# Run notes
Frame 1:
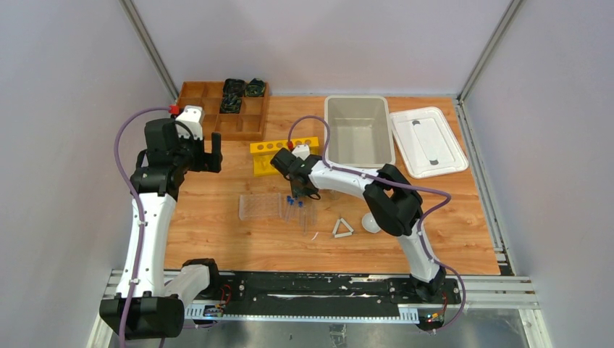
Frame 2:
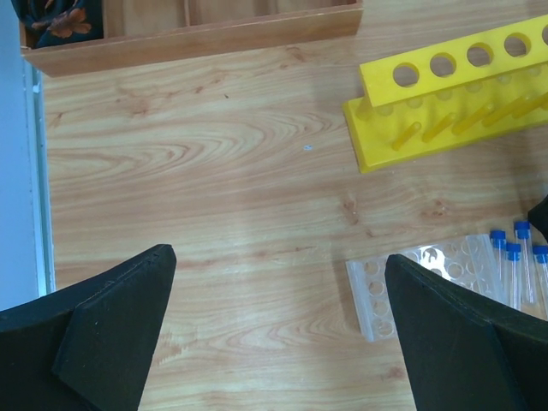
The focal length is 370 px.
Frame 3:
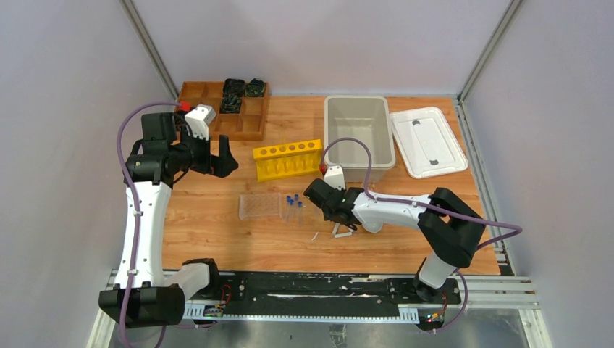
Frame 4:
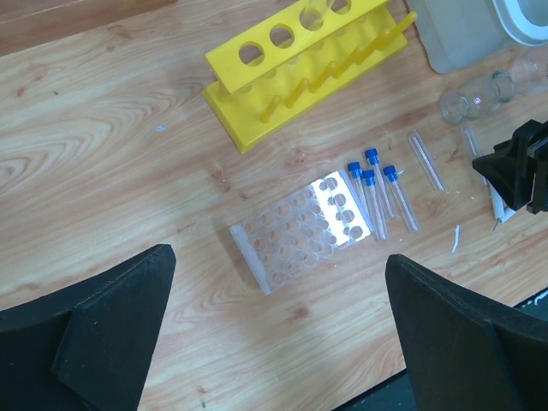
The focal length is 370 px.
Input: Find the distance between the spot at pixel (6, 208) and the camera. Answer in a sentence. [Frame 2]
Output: The depth is 15.6 inches.
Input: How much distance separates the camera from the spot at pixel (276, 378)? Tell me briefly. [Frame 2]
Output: Somewhere near 14.6 inches.
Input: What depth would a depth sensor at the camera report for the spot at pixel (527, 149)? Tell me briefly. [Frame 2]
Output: 15.0 inches or so.
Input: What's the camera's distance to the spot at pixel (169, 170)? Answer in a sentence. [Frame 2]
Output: The depth is 15.8 inches.
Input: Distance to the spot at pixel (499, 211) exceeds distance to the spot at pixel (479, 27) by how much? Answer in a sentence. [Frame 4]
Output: My estimate is 3.9 inches.
